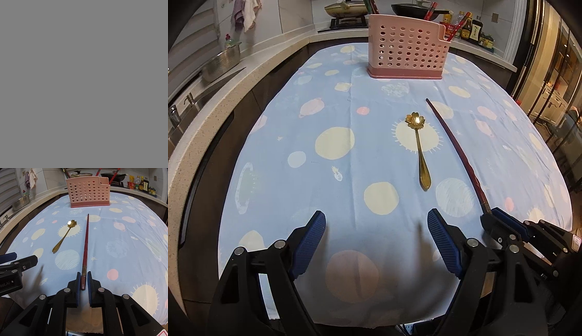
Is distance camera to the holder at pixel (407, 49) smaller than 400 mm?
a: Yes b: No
a: Yes
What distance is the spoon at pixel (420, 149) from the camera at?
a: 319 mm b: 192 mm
b: 192 mm
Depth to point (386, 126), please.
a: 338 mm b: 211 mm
b: 211 mm
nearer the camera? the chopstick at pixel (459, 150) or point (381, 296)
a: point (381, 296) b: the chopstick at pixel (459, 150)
a: point (381, 296)
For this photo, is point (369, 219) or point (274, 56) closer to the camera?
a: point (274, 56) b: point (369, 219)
b: point (369, 219)
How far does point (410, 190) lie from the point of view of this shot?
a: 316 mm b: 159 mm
b: 159 mm
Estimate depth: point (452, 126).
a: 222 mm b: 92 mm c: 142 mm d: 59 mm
a: 222 mm
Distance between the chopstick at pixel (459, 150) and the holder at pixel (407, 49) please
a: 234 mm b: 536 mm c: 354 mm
a: 234 mm
